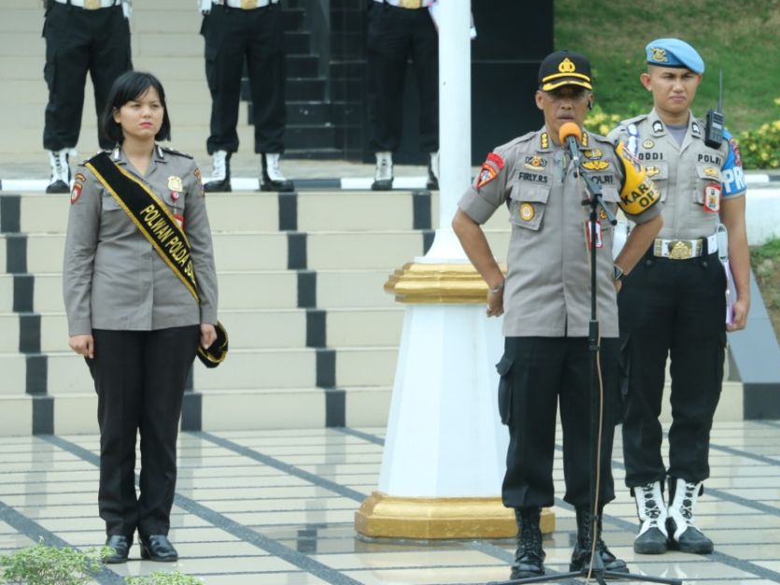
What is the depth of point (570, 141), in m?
12.852
